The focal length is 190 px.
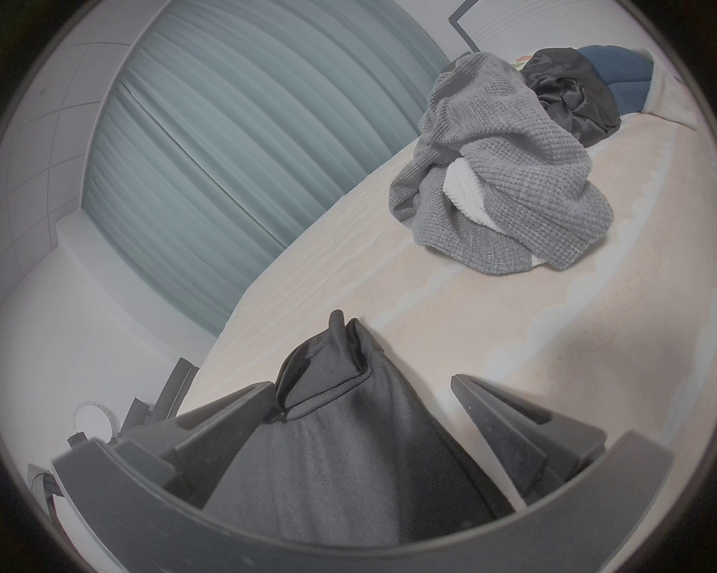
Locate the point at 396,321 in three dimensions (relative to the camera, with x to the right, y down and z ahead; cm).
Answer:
(2.8, 2.5, 13.8)

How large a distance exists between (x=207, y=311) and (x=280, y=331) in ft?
7.113

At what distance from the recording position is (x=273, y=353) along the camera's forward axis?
247 mm

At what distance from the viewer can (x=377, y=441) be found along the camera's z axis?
0.261ft

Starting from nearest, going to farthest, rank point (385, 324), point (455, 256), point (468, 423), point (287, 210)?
point (468, 423)
point (455, 256)
point (385, 324)
point (287, 210)

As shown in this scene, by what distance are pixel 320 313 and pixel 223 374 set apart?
336 millimetres

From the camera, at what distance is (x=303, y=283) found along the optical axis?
1.169ft

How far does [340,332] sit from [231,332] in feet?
2.207

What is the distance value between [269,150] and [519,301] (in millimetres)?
1416

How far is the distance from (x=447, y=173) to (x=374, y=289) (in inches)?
4.75

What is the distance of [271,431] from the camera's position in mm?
128

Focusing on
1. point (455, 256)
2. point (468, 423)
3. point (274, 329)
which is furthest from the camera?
point (274, 329)

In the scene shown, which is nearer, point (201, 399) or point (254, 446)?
point (254, 446)

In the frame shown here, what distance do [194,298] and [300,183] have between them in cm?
167.6

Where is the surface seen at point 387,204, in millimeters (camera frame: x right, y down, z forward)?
(54, -146, 327)

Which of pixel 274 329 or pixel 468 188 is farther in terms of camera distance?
pixel 274 329

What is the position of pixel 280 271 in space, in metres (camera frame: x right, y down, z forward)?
(-0.275, -0.054, 0.657)

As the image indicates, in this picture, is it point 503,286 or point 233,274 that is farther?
point 233,274

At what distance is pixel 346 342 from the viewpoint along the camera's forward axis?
133mm

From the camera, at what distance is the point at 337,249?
354 mm

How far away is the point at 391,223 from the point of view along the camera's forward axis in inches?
10.26

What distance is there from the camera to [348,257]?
28.5 cm

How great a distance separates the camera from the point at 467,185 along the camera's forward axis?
0.114m
